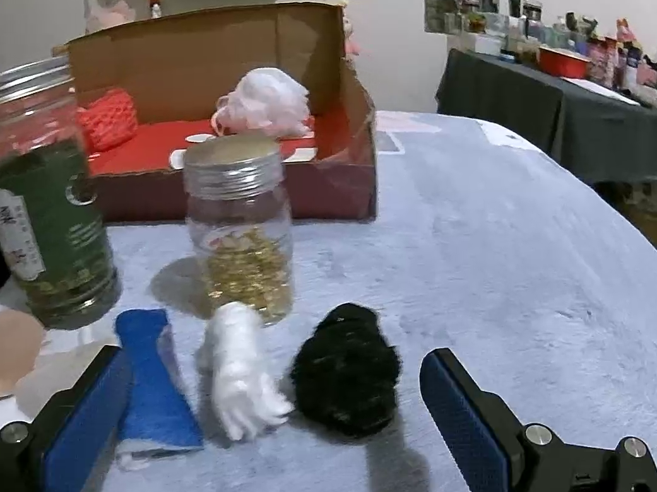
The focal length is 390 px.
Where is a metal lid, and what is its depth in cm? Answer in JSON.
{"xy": [226, 168], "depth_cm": 13.5}
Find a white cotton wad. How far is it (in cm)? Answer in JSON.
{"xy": [247, 398], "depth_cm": 11.5}
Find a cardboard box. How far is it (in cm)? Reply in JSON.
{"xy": [180, 62], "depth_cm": 42.6}
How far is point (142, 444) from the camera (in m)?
0.109
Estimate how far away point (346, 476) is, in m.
0.108
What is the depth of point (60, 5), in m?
1.078
